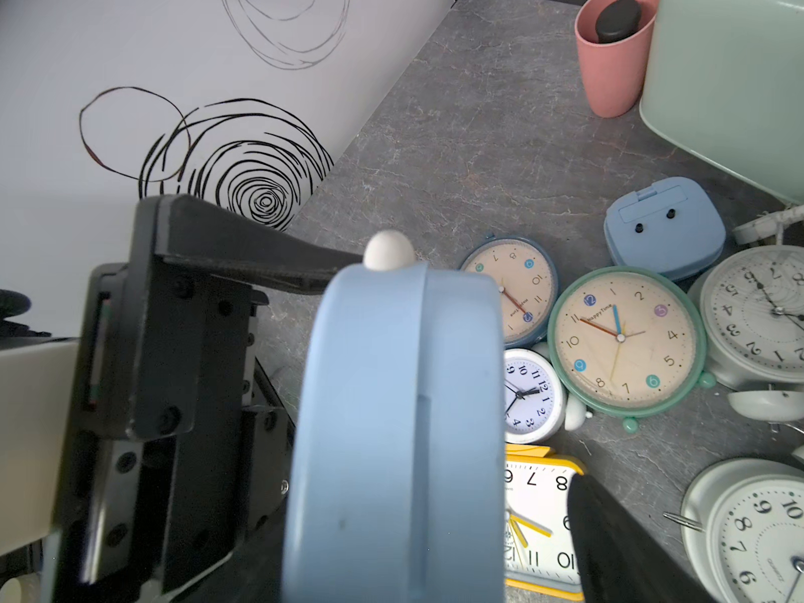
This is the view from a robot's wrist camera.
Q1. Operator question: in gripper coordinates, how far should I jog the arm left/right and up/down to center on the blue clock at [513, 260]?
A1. Shift 7.2 cm to the right and 4.7 cm down.

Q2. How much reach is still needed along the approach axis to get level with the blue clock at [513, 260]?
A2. Close to 30.4 cm.

